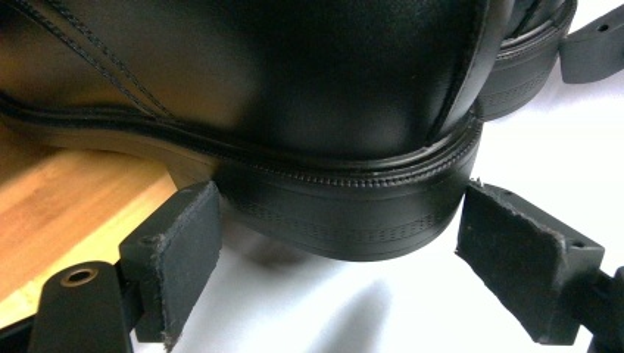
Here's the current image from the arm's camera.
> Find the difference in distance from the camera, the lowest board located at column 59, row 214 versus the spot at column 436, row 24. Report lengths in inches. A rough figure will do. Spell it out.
Three inches
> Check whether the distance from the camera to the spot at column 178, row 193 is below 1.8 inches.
No
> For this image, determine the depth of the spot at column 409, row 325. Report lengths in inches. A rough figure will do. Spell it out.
Five inches
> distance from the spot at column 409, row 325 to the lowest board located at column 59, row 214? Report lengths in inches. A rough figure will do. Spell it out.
Six inches
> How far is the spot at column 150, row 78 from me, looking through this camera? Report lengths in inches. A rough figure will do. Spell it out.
Three inches
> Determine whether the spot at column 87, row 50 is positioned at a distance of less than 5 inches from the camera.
Yes
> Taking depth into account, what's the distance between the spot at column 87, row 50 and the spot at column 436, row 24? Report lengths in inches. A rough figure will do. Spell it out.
Three inches
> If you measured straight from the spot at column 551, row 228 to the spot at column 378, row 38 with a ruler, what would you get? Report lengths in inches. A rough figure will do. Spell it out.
Two inches
